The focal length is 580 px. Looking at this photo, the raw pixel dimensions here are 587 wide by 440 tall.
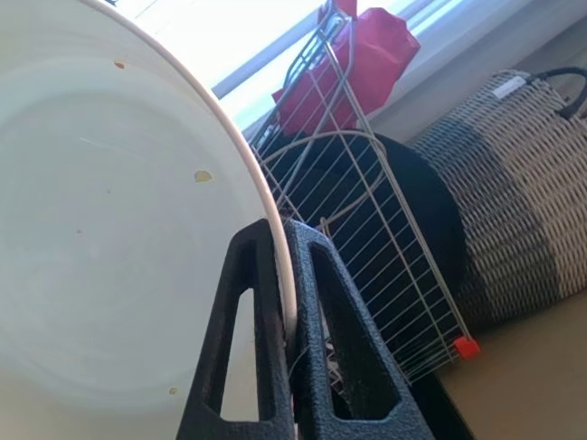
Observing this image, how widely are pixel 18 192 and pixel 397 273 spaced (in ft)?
2.57

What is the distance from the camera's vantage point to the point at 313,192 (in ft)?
2.94

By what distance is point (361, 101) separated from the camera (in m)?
0.85

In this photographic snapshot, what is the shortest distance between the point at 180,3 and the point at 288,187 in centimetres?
77.0

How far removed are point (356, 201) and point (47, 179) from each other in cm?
73.3

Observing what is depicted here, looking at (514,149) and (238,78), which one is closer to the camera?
(514,149)

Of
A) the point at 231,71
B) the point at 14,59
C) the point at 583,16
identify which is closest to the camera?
the point at 14,59

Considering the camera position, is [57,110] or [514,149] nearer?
[57,110]

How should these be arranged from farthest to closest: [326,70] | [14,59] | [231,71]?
[231,71]
[326,70]
[14,59]

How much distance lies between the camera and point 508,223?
91.7 cm

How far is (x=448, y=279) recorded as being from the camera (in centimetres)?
91.4

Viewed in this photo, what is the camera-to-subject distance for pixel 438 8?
118.2 centimetres

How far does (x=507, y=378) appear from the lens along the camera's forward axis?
0.93 meters

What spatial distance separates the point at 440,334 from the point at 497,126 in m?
0.34

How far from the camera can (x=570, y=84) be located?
994 mm

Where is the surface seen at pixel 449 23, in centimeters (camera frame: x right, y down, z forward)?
(28.7, -36.3, 115.2)

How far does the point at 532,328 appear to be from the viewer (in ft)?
3.22

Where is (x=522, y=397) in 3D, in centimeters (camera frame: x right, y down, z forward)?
(34.0, 26.7, 89.6)

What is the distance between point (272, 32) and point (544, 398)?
3.276ft

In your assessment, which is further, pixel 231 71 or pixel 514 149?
pixel 231 71

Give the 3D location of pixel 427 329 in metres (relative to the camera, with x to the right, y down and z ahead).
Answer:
(0.205, 0.172, 0.922)

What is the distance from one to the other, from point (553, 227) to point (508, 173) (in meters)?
0.10

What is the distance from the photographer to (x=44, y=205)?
0.17 m
